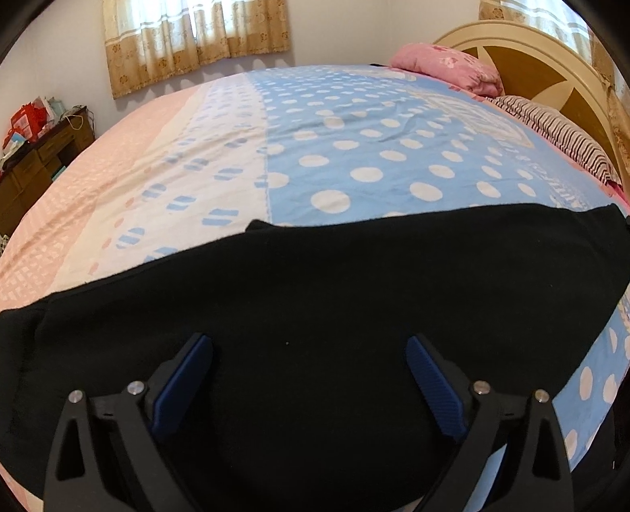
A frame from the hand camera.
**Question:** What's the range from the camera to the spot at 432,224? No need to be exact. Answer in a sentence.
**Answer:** The spot at 432,224 has a depth from the camera of 15 centimeters.

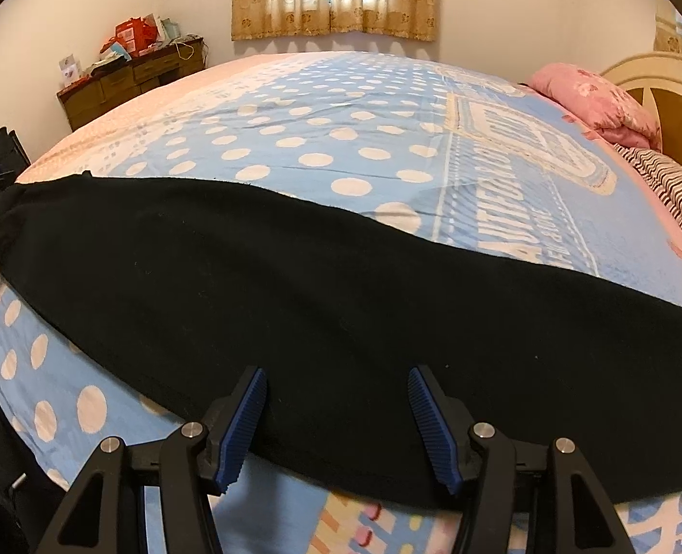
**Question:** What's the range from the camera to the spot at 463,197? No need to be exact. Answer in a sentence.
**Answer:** The spot at 463,197 has a depth from the camera of 22 centimeters.

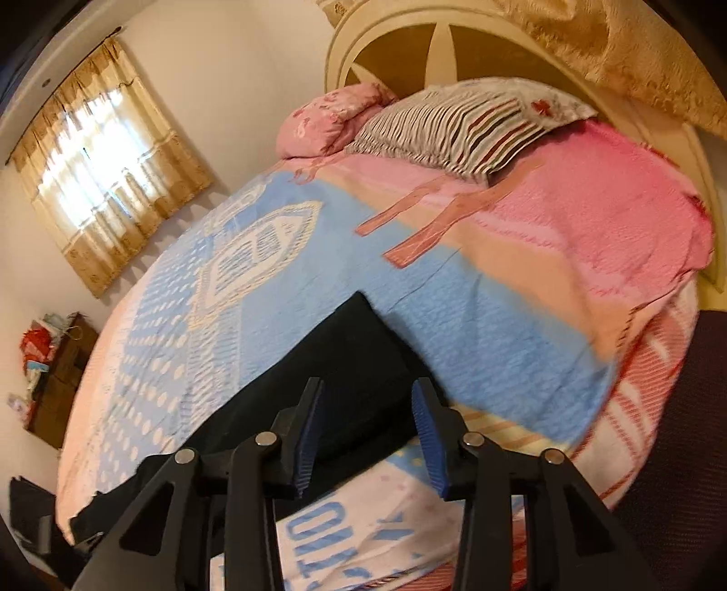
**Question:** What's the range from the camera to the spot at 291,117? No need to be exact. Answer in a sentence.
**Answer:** The spot at 291,117 has a depth from the camera of 99 centimeters.

